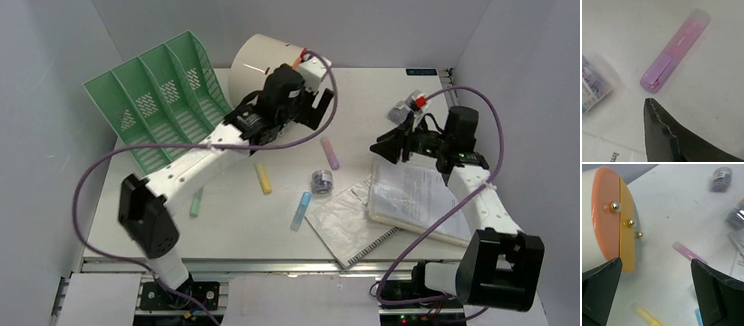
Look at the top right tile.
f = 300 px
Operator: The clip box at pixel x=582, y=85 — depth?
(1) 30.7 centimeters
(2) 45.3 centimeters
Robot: (1) 30.7 centimeters
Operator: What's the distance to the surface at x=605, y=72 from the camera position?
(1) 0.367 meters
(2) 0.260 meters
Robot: (1) 0.367 meters
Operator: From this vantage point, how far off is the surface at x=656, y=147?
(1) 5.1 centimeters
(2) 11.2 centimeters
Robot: (2) 11.2 centimeters
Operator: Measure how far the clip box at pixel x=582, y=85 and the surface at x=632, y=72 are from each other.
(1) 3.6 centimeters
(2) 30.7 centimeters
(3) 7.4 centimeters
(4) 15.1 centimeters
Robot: (3) 7.4 centimeters
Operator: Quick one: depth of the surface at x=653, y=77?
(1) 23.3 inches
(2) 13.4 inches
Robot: (2) 13.4 inches
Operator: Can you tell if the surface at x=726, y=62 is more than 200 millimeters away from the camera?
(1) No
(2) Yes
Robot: (2) Yes
